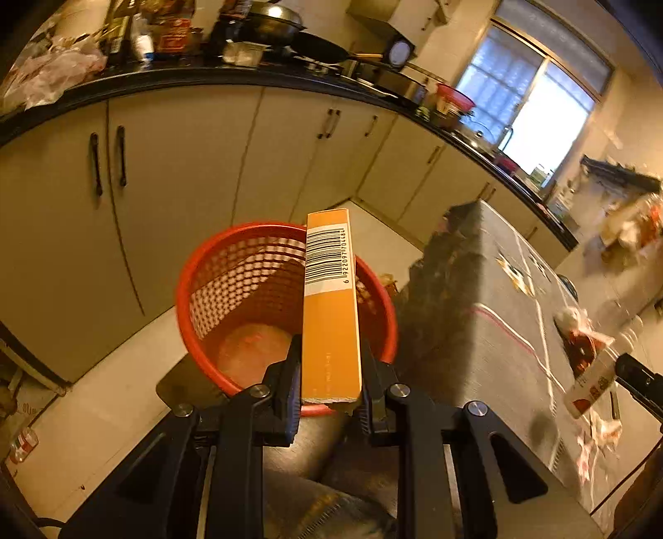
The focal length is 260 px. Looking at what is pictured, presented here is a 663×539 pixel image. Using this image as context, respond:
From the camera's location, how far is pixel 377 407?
0.240 ft

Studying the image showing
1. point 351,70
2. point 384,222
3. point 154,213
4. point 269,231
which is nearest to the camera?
point 269,231

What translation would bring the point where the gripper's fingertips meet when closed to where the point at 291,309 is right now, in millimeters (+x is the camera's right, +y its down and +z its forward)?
(-55, 15, 229)

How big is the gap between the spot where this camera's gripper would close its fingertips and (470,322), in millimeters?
148

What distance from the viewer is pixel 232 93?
44.4cm

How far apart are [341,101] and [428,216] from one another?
1010 millimetres

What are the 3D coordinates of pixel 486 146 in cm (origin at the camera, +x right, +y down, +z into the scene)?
(123.2, -101.4, 154.6)

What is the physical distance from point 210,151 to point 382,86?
4.329 feet

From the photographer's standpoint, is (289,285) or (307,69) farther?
(307,69)

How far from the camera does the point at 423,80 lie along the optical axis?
149.7cm

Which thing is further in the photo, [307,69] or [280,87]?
[307,69]

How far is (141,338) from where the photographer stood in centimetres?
68.0

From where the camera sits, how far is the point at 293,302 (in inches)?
13.80

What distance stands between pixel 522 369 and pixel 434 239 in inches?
24.99

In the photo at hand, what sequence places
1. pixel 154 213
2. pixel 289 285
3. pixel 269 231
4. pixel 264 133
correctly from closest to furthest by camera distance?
1. pixel 269 231
2. pixel 289 285
3. pixel 154 213
4. pixel 264 133

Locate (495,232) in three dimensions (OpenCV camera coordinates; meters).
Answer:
(0.334, -0.085, 0.431)

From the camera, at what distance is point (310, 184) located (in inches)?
43.76

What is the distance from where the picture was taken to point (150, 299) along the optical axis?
66.2cm

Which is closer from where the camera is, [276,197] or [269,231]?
[269,231]

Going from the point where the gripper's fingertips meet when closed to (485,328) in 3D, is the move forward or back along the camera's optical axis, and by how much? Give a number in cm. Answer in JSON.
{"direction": "forward", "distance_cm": 6.8}

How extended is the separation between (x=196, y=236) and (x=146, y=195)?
263mm

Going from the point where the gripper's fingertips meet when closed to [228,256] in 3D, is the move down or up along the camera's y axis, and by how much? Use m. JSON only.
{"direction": "up", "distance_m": 0.055}

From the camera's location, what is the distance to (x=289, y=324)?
37.7cm

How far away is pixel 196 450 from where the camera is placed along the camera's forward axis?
0.181 ft

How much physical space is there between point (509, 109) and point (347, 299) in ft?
7.74

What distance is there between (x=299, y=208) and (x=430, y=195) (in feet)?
2.84

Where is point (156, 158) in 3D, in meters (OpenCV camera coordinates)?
(-0.365, -0.245, 0.403)
